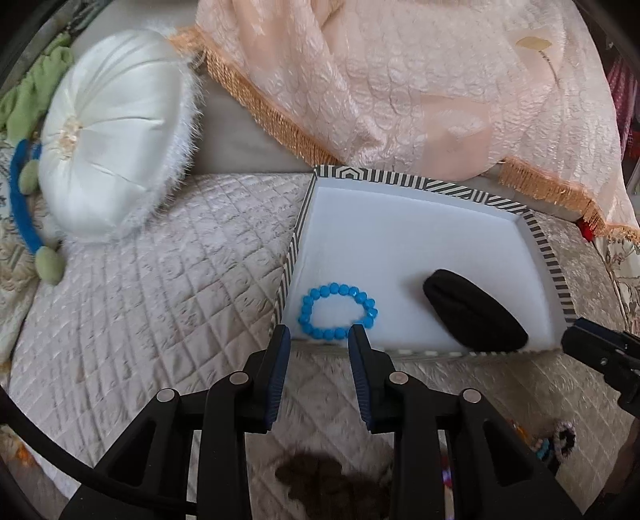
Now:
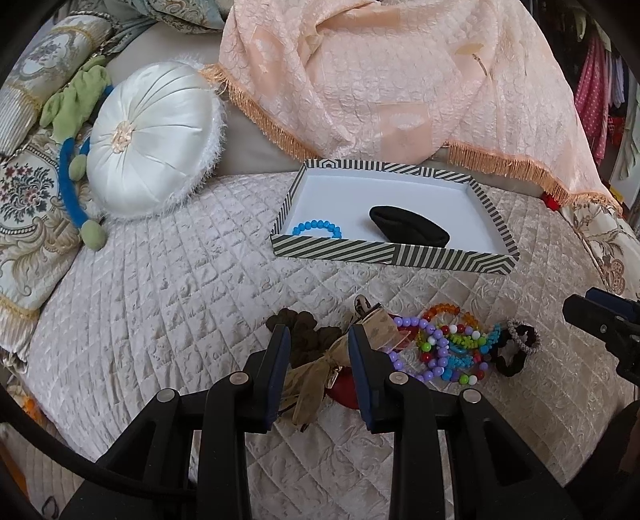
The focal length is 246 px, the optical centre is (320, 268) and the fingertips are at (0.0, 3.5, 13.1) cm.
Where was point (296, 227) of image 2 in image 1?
[307, 295]
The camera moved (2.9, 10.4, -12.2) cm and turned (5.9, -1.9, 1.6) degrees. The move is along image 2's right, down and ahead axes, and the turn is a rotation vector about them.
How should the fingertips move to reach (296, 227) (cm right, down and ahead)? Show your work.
Match in image 1: (307, 295)
Lens distortion: small
With the camera's turn undone = (307, 295) rotated by (-5.9, 1.9, -1.6) degrees = (316, 321)
Shift in y = 321 - 227 = 94 px
Pixels from centre = 321 - 268 = 53 px
Depth = (focal length · move down - pixels from centre · move ahead) / shift = (246 · 10.4 - 53 · (-12.2)) / 94 = (2558.4 - (-646.6)) / 94 = 3205 / 94 = 34.1 cm
Right of the camera = (x - centre x) · depth / focal length = (296 - 320) · 34.1 / 246 = -3.3 cm
Down from the camera = (y - centre y) · depth / focal length = (227 - 268) · 34.1 / 246 = -5.7 cm
From the fingertips = (right, down, depth) - fingertips = (-3.3, -5.7, 34.1) - (0.0, 3.5, 13.1) = (-3.3, -9.2, 21.0) cm
Between the fingers? no
